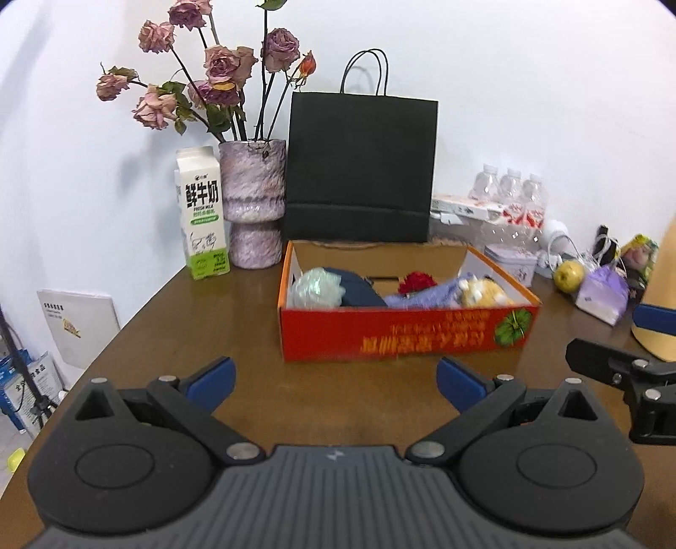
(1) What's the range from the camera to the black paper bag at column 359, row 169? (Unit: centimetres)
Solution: Close to 51.5 cm.
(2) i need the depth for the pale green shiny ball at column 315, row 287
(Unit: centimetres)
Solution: Maybe 35.6 cm.
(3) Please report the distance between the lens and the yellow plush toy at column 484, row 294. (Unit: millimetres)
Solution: 350 mm or so.
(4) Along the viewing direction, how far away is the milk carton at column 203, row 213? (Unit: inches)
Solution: It's about 19.9 in away.
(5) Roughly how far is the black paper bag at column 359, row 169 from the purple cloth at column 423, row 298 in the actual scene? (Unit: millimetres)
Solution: 256 mm
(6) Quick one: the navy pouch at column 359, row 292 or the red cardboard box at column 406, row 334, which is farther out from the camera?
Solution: I'd go with the navy pouch.
